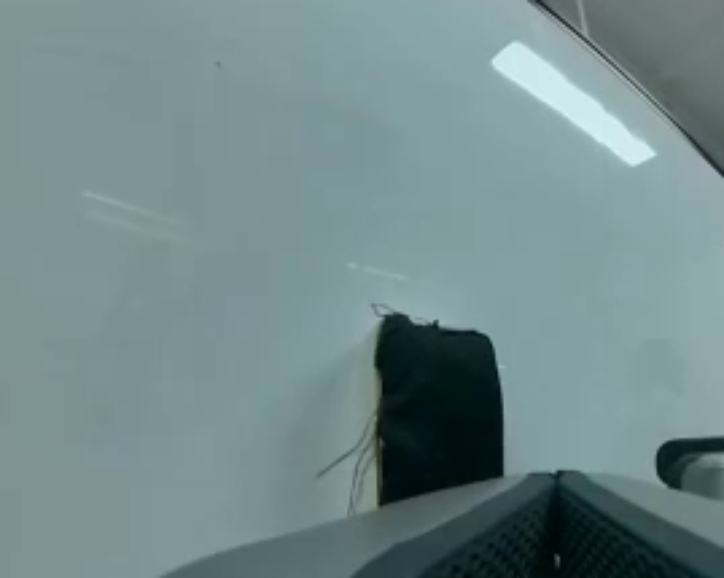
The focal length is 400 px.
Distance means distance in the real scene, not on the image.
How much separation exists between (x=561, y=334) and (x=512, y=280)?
2.07 inches

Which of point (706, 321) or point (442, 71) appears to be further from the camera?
point (706, 321)

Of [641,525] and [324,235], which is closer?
[641,525]

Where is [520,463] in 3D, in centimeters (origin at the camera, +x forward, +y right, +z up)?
(20.8, 8.2, -10.1)

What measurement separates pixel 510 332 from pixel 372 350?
88 mm

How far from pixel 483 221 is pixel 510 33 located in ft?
0.720

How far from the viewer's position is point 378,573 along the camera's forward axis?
6.6 centimetres

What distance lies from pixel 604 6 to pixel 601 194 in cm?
217.5

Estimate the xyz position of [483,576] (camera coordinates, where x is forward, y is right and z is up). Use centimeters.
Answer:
(7.3, 2.0, -6.1)

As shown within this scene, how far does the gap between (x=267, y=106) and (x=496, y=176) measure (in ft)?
0.495

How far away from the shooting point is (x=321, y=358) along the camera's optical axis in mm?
192

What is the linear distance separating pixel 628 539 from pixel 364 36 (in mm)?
298

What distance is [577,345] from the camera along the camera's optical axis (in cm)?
25.1

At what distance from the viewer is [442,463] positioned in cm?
15.9

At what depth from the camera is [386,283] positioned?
8.43 inches

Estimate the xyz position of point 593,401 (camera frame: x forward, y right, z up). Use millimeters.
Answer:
(242, 153, -82)

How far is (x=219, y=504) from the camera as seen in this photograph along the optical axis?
0.526 ft

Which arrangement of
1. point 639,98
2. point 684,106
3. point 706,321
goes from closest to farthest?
point 706,321 → point 639,98 → point 684,106

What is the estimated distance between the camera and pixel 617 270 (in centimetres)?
29.4

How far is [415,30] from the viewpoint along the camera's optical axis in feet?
0.910

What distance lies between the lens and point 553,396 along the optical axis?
0.757ft

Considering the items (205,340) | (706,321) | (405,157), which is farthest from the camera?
(706,321)

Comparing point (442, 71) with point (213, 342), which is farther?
point (442, 71)
